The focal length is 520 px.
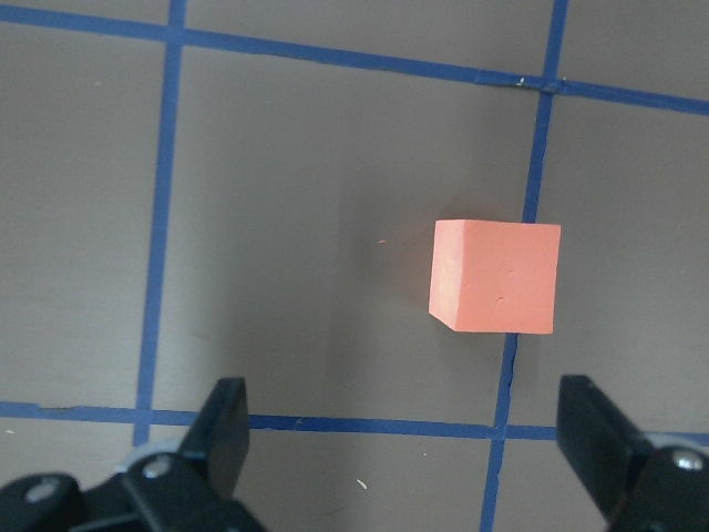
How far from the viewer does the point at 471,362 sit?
360 mm

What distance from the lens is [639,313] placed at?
371mm

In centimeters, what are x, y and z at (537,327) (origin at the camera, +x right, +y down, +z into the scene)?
(10.0, 3.6, 29.7)

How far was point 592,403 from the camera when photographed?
125 millimetres

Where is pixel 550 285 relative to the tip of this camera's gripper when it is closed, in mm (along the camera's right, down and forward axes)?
(95, -26, 136)

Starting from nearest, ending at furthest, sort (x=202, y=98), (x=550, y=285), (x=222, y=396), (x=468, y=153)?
(x=222, y=396), (x=550, y=285), (x=202, y=98), (x=468, y=153)

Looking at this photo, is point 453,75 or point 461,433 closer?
point 453,75

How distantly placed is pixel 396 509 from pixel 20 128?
348 millimetres

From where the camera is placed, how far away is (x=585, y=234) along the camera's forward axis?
361mm

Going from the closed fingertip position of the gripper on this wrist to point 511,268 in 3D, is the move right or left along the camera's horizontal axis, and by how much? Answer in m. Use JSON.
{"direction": "right", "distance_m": 0.072}

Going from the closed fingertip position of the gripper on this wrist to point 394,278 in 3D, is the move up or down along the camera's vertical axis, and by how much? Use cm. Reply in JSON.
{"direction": "up", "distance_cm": 2.9}

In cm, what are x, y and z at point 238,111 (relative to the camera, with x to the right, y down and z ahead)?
(-7.9, -9.7, 32.8)

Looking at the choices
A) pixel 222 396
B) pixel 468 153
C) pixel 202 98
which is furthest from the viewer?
pixel 468 153

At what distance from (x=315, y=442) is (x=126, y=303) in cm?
15.4

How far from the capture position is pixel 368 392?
1.158 ft

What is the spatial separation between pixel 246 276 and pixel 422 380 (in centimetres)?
13.9

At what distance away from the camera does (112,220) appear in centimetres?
32.5

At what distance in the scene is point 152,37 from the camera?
1.043 ft

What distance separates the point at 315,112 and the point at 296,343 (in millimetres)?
151

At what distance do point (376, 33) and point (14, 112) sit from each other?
228 mm

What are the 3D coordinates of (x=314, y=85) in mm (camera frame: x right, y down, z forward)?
(-32, -114, 332)

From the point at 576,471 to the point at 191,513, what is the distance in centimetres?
9.7

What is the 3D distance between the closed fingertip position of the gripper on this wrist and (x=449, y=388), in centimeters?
21.1

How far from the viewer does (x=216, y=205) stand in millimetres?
331

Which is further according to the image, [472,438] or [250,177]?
[472,438]

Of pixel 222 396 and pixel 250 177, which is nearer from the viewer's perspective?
pixel 222 396

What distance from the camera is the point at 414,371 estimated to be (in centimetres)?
35.6
